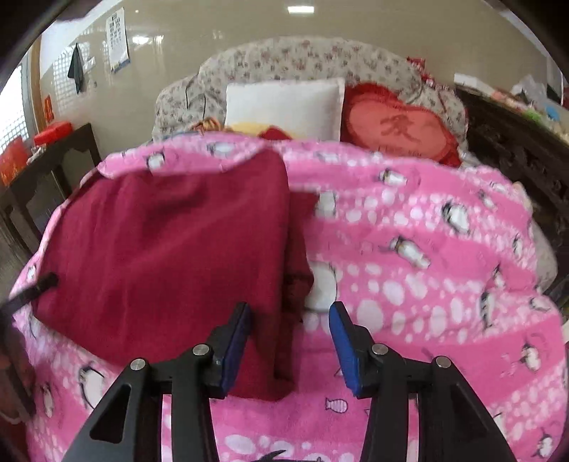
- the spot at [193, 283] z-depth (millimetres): 135
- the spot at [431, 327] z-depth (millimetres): 130
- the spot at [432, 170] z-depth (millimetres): 266
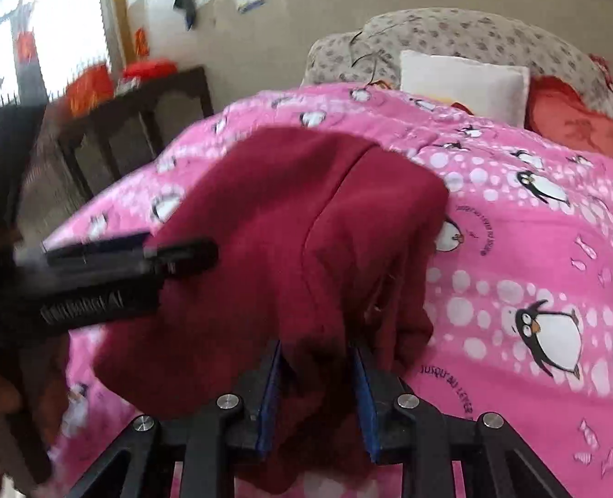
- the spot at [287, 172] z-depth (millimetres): 202
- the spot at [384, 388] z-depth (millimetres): 78
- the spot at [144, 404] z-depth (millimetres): 109
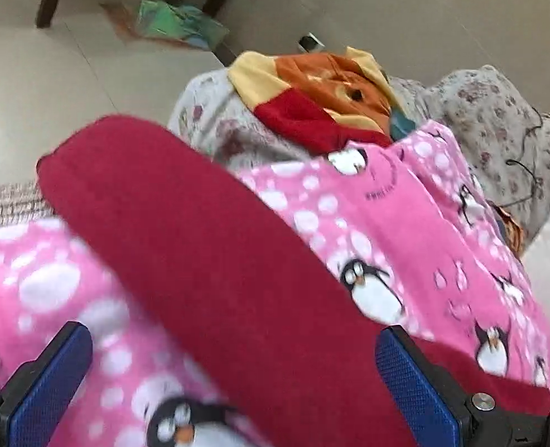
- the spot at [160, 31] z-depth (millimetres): 1117
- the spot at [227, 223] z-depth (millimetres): 148
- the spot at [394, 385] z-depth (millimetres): 95
